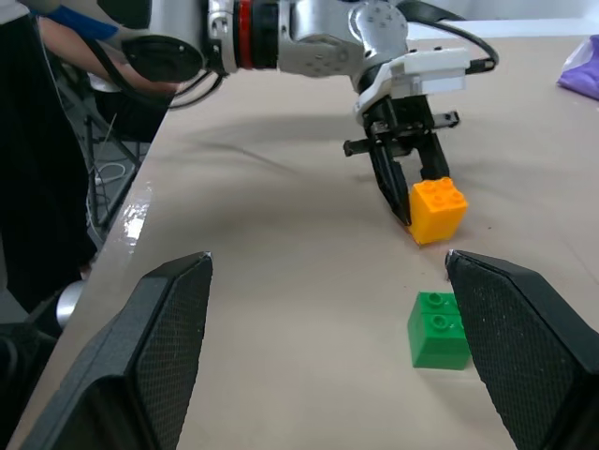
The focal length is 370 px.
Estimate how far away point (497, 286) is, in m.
0.078
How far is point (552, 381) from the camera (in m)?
0.062
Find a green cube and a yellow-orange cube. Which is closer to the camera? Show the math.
Green cube: at (435, 328), depth ≈ 19.9 cm
Yellow-orange cube: at (437, 205), depth ≈ 26.4 cm
Compare the depths: 19.9 < 26.4
Answer: green cube
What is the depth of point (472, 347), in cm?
9.1
